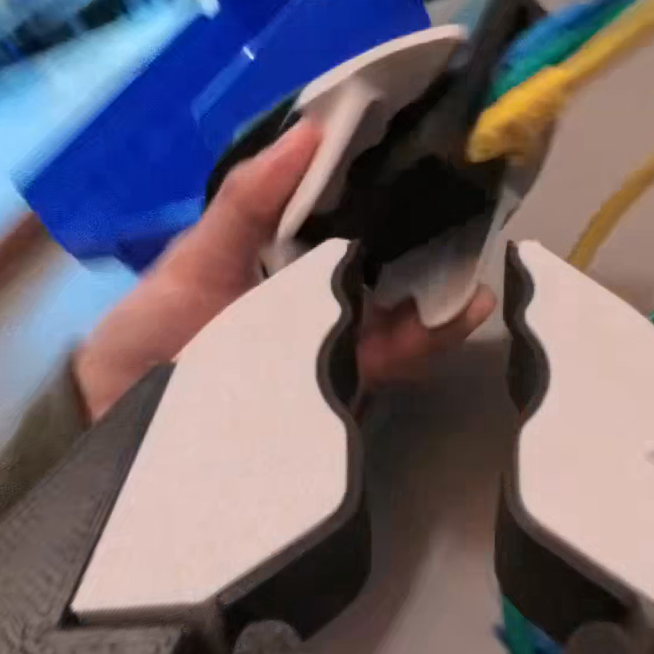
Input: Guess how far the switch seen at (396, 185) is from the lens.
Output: about 17.5 centimetres
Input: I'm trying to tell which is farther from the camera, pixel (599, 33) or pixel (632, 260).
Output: pixel (632, 260)
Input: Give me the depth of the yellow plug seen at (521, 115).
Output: about 14.4 centimetres
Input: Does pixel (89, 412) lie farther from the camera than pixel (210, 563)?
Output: yes
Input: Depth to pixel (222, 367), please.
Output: about 9.7 centimetres
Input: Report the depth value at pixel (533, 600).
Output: about 7.4 centimetres
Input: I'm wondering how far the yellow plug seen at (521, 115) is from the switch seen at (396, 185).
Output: about 4.2 centimetres
